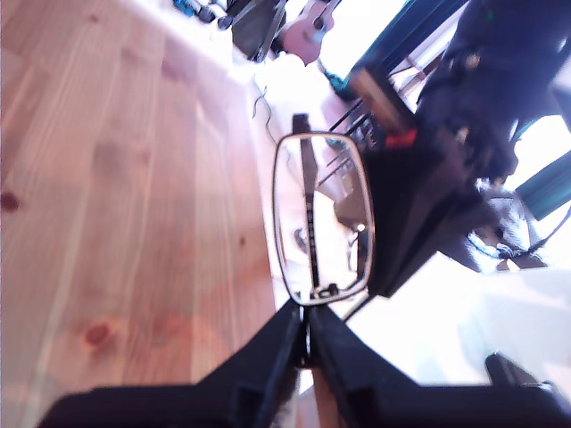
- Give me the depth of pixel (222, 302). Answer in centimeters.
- 32.9 cm.
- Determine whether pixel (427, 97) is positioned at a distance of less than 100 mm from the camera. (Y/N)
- N.
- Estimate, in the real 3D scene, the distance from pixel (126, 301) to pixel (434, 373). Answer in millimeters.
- 360 mm.
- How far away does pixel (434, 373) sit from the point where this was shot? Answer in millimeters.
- 470 mm.
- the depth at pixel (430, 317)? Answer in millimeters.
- 548 mm.
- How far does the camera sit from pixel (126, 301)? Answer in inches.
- 10.8 in.
